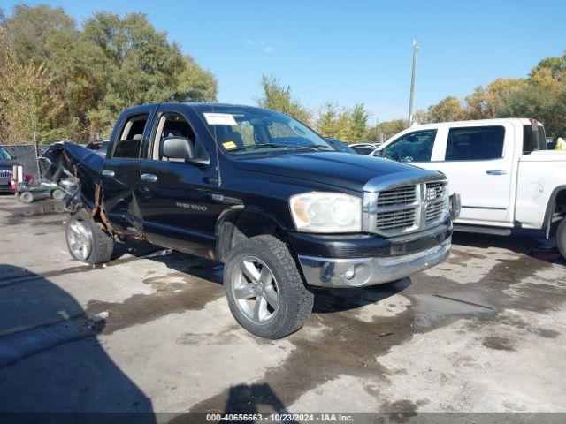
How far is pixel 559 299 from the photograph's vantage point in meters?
4.71

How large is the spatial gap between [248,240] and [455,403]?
74.8 inches

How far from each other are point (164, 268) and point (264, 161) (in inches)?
107

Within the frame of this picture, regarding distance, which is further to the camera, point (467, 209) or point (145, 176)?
point (467, 209)

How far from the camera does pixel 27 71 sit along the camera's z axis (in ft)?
66.4

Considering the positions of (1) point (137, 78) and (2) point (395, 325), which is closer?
(2) point (395, 325)

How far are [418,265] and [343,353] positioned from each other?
93 cm

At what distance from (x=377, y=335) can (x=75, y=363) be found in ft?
7.88

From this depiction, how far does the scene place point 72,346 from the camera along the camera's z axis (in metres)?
3.54

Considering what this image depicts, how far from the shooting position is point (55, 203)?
464 inches

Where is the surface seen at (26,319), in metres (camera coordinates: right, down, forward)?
(-2.36, 0.99, 4.05)

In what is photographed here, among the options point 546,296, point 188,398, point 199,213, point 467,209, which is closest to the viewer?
point 188,398

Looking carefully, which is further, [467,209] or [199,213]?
[467,209]

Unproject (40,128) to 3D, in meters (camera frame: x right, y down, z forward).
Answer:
(-12.02, -4.14, 21.86)

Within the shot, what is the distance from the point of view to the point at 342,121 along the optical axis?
77.9 ft

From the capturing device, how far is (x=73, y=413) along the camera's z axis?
2.66 meters

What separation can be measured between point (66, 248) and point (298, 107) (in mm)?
17803

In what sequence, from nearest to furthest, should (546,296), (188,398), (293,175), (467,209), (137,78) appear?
1. (188,398)
2. (293,175)
3. (546,296)
4. (467,209)
5. (137,78)

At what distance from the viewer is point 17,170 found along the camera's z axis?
12.5 metres

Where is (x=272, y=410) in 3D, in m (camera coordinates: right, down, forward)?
(-0.06, 1.22, 2.71)

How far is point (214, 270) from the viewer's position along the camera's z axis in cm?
566

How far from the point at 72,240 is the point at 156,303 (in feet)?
7.72

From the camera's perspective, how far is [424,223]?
3738mm
